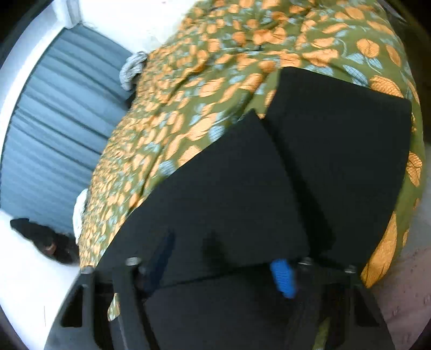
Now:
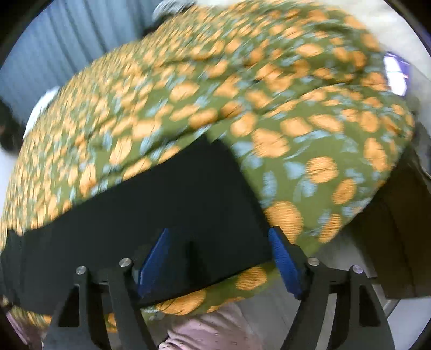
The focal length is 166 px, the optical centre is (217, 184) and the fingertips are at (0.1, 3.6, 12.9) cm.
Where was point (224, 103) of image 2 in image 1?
[257, 66]
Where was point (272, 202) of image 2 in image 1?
[369, 81]
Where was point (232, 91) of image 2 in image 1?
[252, 60]
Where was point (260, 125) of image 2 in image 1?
[300, 54]
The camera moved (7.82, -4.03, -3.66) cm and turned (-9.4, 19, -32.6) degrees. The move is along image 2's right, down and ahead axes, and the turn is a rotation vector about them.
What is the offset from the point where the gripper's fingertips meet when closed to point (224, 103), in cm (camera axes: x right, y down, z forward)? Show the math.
Same point in image 1: (257, 66)
Lens distortion: too large to triangulate
Estimated depth ≈ 21.8 cm
Right of the camera ≈ 1.0 cm
Down from the camera ≈ -11.7 cm
Offset = (right, down, depth) − fingertips = (1.0, -11.7, 21.8) − (0.1, 3.6, 12.9) = (0.9, -15.3, 8.9) cm
Between the fingers? no
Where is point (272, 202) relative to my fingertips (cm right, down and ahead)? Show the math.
Same point in image 1: (369, 81)
Lens distortion: significant, but it mostly cancels in the depth
Without the rotation = (369, 81) rotated by (9.4, -19, 32.6) degrees = (327, 143)
Disparity in y = 143 − 202 = -59 px
Pixels from centre = 143 − 184 = -41 px
Depth = (focal length × move down − pixels from centre × move ahead) ÷ disparity = (166 × (-4.03) − (-41) × (-3.66)) ÷ (-59) = (-668.98 − 150.06) ÷ (-59) = -819.04 ÷ (-59) = 13.9 cm
Right of the camera = (x − centre x) × depth ÷ focal length = (272 − 217) × 13.9 ÷ 166 = 4.6 cm
Down from the camera = (y − centre y) × depth ÷ focal length = (202 − 184) × 13.9 ÷ 166 = 1.5 cm
Offset = (right, down, depth) − fingertips = (4.6, 1.5, 13.9) − (0.1, 3.6, 12.9) = (4.5, -2.1, 1.0) cm
Between the fingers? maybe
